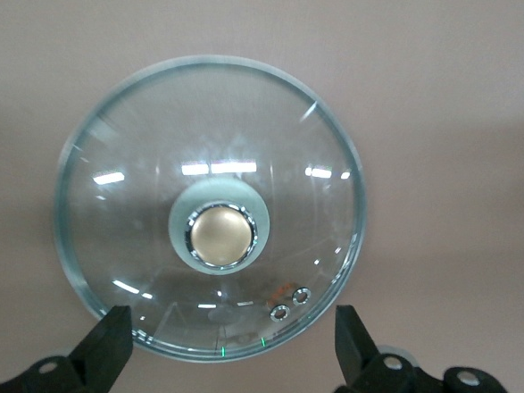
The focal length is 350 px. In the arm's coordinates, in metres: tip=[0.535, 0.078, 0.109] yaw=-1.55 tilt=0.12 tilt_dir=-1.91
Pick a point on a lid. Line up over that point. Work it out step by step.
Lid: at (211, 189)
Spot straight below the gripper: (229, 265)
Offset right in the picture ~ -0.010 m
Offset up in the picture ~ 0.048 m
Picture right, in the arm's axes = (cos(yaw), sin(yaw)) = (cos(-1.55), sin(-1.55)) = (0.021, -1.000)
Picture up, in the arm's axes = (-sin(yaw), cos(yaw)) = (1.000, 0.021)
Move = offset right * picture right + offset up * picture up = -0.010 * (0.021, -1.000) + 0.048 * (1.000, 0.021) = (0.048, 0.011) m
Goal = tip + move = (0.535, 0.078) + (0.048, 0.011) = (0.583, 0.089) m
Distance to move = sqrt(0.048**2 + 0.011**2) = 0.049 m
Lined up before the move (within 0.02 m)? 0.049 >= 0.02, so no
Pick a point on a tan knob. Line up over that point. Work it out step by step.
Tan knob: at (220, 234)
Spot straight below the gripper: (229, 265)
Offset right in the picture ~ -0.005 m
Offset up in the picture ~ 0.022 m
Picture right, in the arm's axes = (cos(yaw), sin(yaw)) = (cos(-1.55), sin(-1.55)) = (0.021, -1.000)
Picture up, in the arm's axes = (-sin(yaw), cos(yaw)) = (1.000, 0.021)
Move = offset right * picture right + offset up * picture up = -0.005 * (0.021, -1.000) + 0.022 * (1.000, 0.021) = (0.022, 0.005) m
Goal = tip + move = (0.535, 0.078) + (0.022, 0.005) = (0.557, 0.083) m
Distance to move = sqrt(0.022**2 + 0.005**2) = 0.023 m
Lined up before the move (within 0.02 m)? 0.023 >= 0.02, so no
